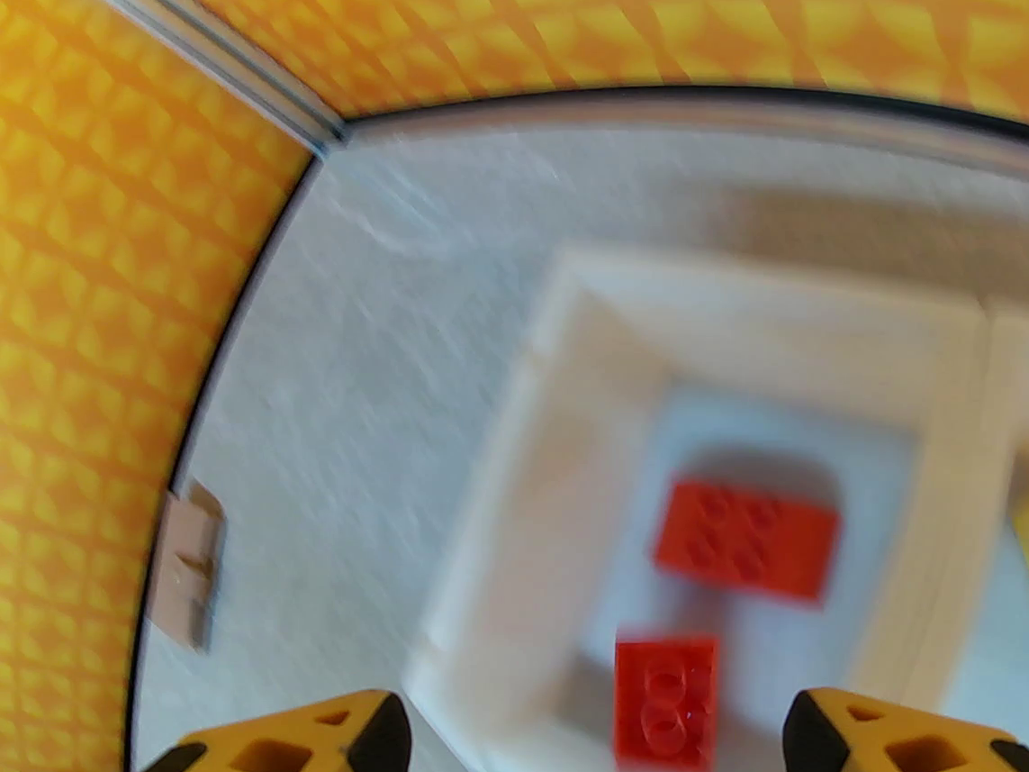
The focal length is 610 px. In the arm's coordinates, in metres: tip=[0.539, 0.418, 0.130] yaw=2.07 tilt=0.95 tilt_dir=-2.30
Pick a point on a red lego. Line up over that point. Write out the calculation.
Red lego: pixel (666, 678)
Where the gripper would land: (737, 669)
Error right in the picture: about -0.017 m
Error up in the picture: about -0.001 m
Picture right, in the arm's axes = (cos(yaw), sin(yaw)) = (cos(2.07), sin(2.07)) = (-0.479, 0.878)
Picture up, in the arm's axes = (-sin(yaw), cos(yaw)) = (-0.878, -0.479)
Move = error right * picture right + error up * picture up = -0.017 * (-0.479, 0.878) + (-0.001) * (-0.878, -0.479) = (0.009, -0.014) m
Goal = tip + move = (0.539, 0.418) + (0.009, -0.014) = (0.548, 0.404) m
Length of the move = sqrt(0.009^2 + (-0.014)^2) = 0.017 m
Already lined up (within 0.02 m)? 0.017 < 0.02, so yes
